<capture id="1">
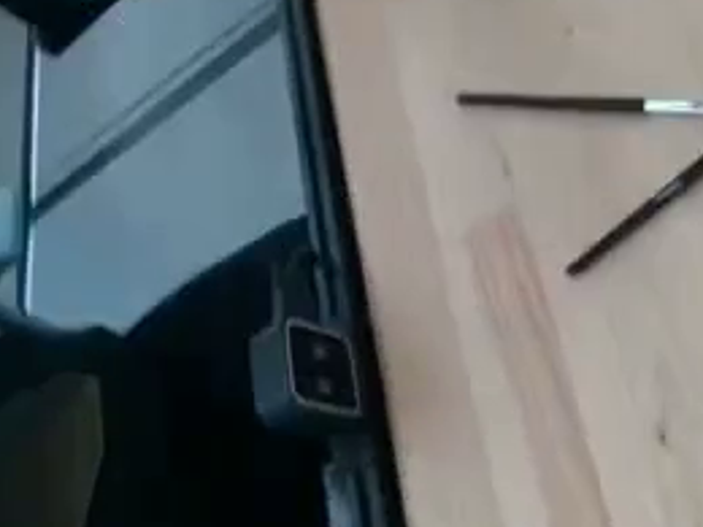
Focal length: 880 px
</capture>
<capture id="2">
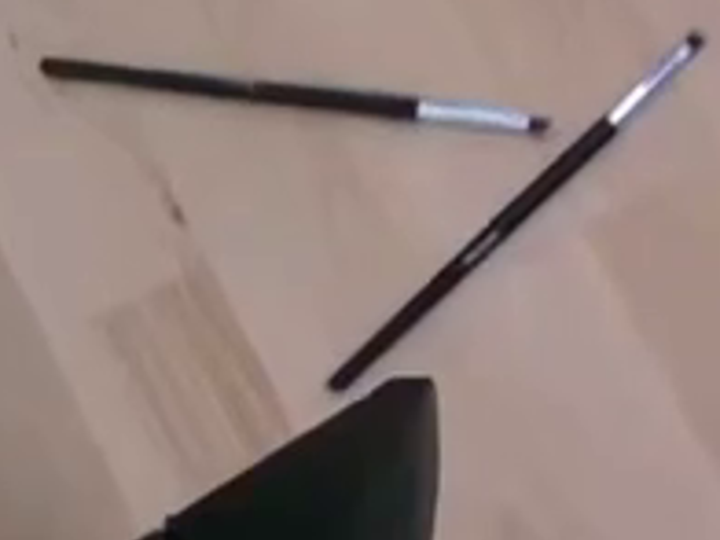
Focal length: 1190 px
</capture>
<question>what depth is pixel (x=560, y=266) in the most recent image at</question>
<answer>32.5 cm</answer>
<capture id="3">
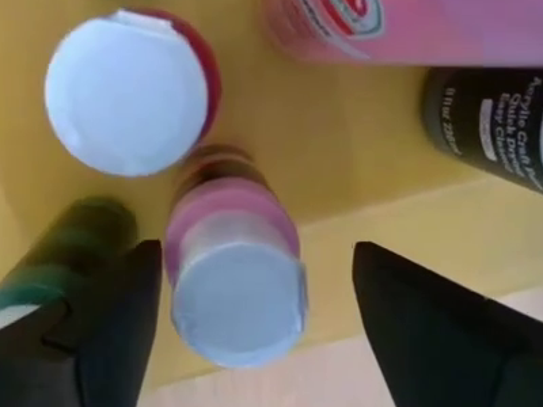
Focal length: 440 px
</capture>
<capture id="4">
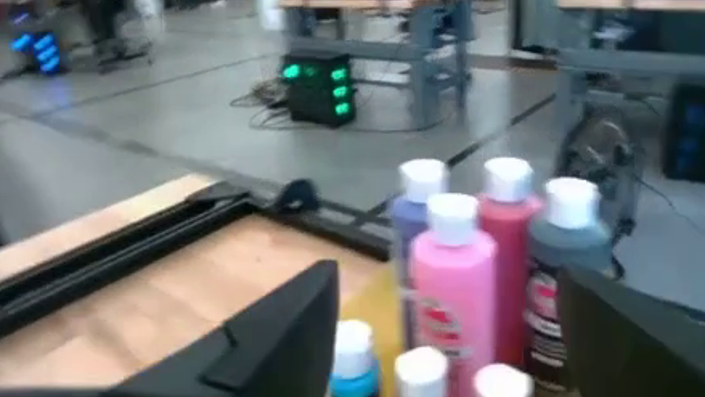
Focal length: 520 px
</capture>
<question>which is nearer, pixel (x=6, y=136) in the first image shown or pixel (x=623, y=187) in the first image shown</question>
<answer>pixel (x=623, y=187) in the first image shown</answer>
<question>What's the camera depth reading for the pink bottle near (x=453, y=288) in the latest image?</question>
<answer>30.0 cm</answer>
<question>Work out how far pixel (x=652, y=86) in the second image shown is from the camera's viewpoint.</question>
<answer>32.6 cm</answer>
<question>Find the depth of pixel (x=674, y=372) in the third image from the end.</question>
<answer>31.6 cm</answer>
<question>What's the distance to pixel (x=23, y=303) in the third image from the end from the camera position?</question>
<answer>34.7 cm</answer>
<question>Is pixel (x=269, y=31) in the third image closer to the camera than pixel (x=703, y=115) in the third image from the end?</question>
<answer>yep</answer>
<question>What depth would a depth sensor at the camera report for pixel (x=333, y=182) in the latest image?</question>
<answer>285.1 cm</answer>
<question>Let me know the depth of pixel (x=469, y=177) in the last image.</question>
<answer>276.5 cm</answer>
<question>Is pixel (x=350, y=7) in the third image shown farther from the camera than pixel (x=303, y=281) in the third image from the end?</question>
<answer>nope</answer>
